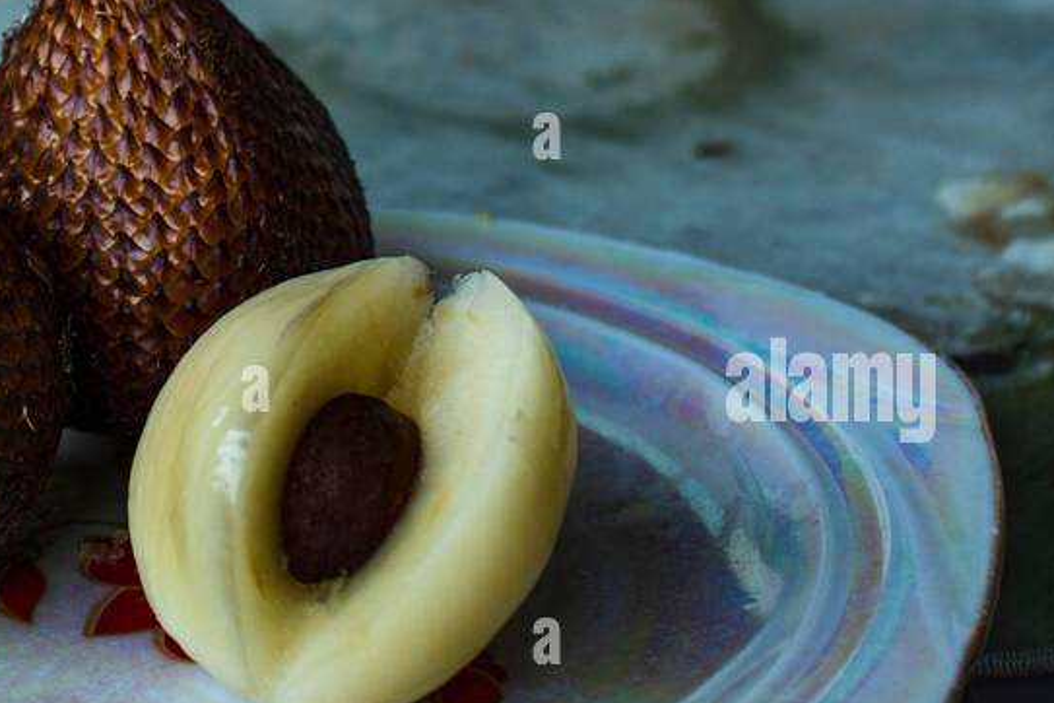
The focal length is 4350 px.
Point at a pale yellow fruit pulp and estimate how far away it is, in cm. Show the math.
Pixel: (439, 529)
Opposite edges: (200, 663), (515, 296)
Size in the image = sqrt((515 - 200)^2 + (663 - 296)^2) = 484 px
Physical size ≈ 5.4 cm
Distance = focal length * physical size / size in the image = 4350 * 5.4 / 484 = 48.5 cm
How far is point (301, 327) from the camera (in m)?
0.492
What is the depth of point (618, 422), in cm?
53.6
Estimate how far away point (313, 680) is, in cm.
48.4
